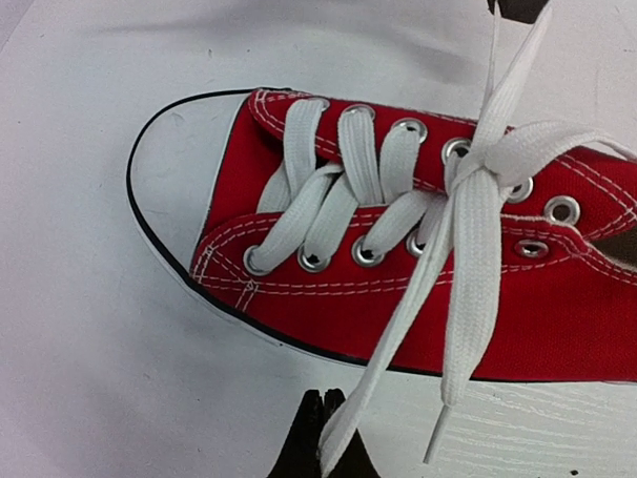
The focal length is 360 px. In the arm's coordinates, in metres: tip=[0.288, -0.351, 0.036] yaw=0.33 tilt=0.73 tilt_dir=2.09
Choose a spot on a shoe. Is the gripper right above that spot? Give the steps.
Shoe: at (330, 221)
Going straight down, the gripper lands at: (344, 379)
Error right in the picture ≈ 0.003 m
Error up in the picture ≈ 0.051 m
Picture right, in the arm's axes = (cos(yaw), sin(yaw)) = (cos(0.33), sin(0.33)) = (0.946, 0.324)
Picture up, in the arm's axes = (-sin(yaw), cos(yaw)) = (-0.324, 0.946)
Move = error right × picture right + error up × picture up = 0.003 × (0.946, 0.324) + 0.051 × (-0.324, 0.946) = (-0.014, 0.049) m
Goal = tip + move = (0.288, -0.351) + (-0.014, 0.049) = (0.274, -0.302) m
Distance to move = √((-0.014)² + 0.049²) = 0.051 m
Lined up (within 0.02 m)? 0.051 ≥ 0.02, so no
